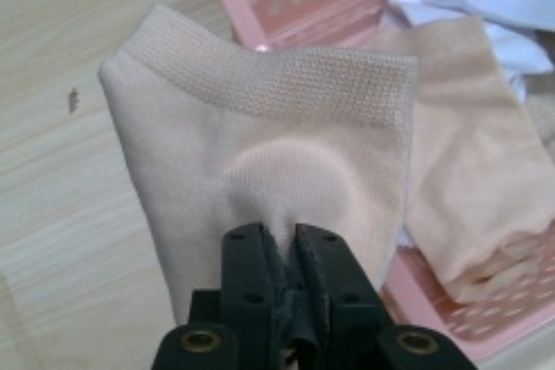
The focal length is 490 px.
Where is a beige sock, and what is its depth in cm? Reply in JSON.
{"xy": [265, 134], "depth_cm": 13.8}
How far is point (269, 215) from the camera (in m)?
0.13
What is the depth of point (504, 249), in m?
0.25
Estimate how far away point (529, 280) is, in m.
0.23
